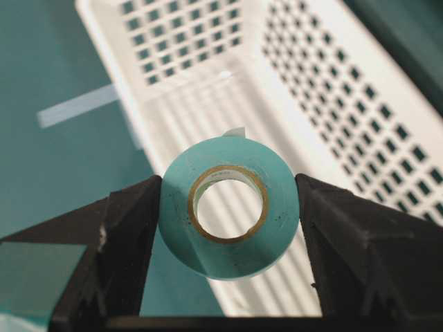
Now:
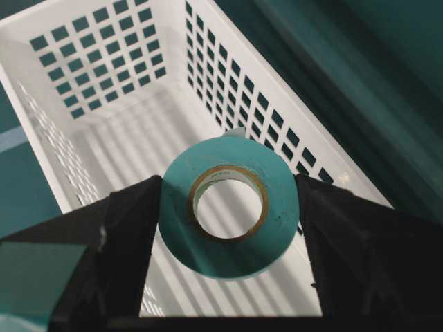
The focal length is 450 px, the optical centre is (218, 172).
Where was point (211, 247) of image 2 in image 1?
moved
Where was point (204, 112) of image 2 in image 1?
[277, 84]
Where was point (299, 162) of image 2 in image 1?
[385, 139]
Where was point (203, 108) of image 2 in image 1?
[276, 80]
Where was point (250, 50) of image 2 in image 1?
[346, 21]
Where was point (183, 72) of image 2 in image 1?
[259, 42]
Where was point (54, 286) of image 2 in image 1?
on the gripper
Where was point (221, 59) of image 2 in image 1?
[308, 29]
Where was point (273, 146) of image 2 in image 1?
[355, 121]
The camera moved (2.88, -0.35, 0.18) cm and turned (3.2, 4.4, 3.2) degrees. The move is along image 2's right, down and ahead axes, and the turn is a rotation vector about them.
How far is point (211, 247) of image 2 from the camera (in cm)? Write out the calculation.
Match in image 1: it moved, so can't triangulate
Estimated depth ≈ 14.4 cm
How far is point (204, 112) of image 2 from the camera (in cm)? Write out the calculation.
Match in image 1: (277, 84)
Lens distortion: small
Without the rotation = (277, 84) rotated by (-3.2, -4.4, -3.2) degrees = (238, 108)
Shift in x = 238 - 204 = 34 px
Pixels from centre = 238 - 218 = 20 px
Depth = (focal length * move right - pixels from centre * move ahead) / shift = (450 * 2.88 - 20 * 0.18) / 34 = (1296 - 3.6) / 34 = 1292.4 / 34 = 38.0 cm
